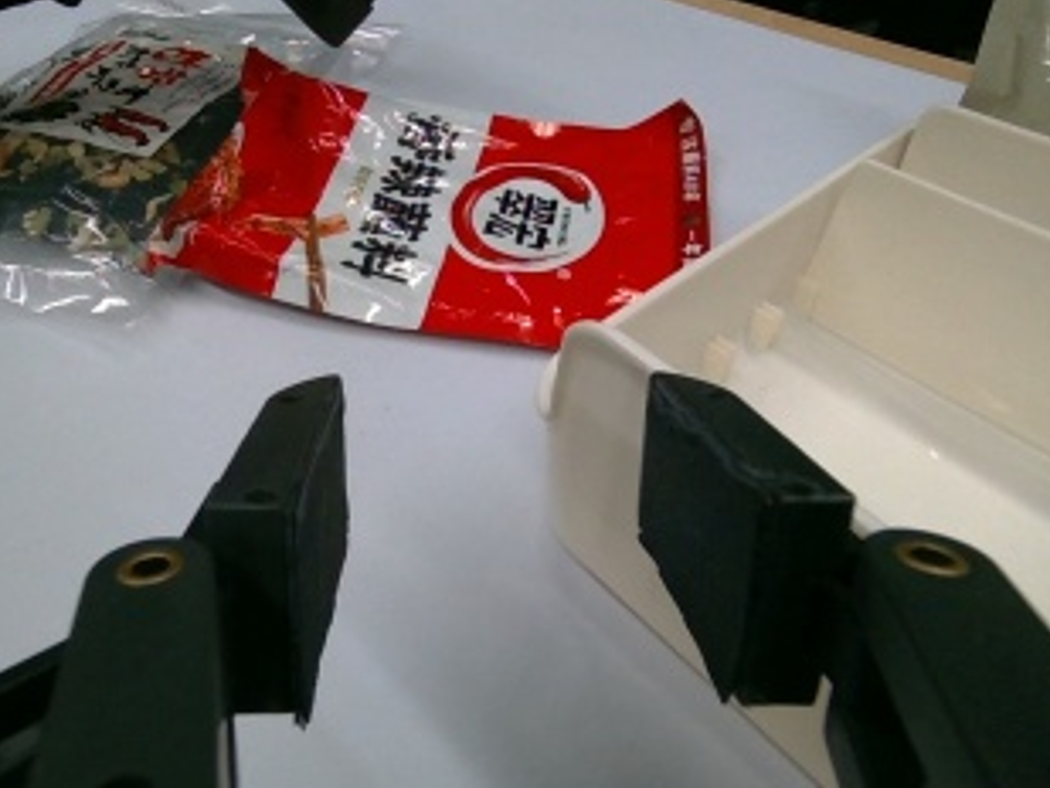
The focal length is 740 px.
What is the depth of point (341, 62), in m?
0.41
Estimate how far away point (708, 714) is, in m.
0.17
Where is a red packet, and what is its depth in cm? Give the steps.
Pixel: (402, 215)
Edges: (200, 179), (706, 236)
Span in the image = sqrt((706 - 200)^2 + (236 - 179)^2) = 509 px
Actual span ≈ 19.9 cm
Distance = focal length * actual span / span in the image = 740 * 19.9 / 509 = 28.9 cm
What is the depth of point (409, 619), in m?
0.20
